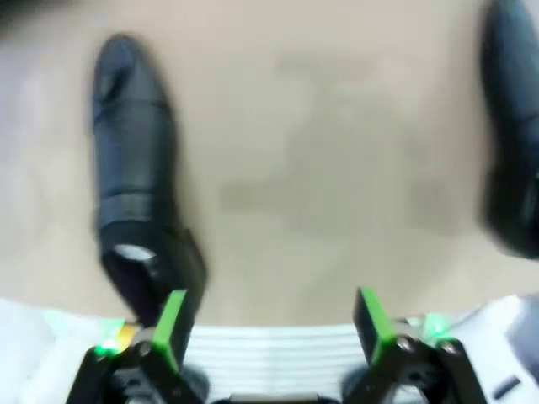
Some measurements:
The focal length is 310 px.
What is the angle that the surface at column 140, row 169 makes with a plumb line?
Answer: 49 degrees
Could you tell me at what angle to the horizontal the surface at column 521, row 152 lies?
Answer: 83 degrees
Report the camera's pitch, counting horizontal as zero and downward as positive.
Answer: 69 degrees
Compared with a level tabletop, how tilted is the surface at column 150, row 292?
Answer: 14 degrees
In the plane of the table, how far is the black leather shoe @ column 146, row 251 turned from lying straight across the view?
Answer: 80 degrees
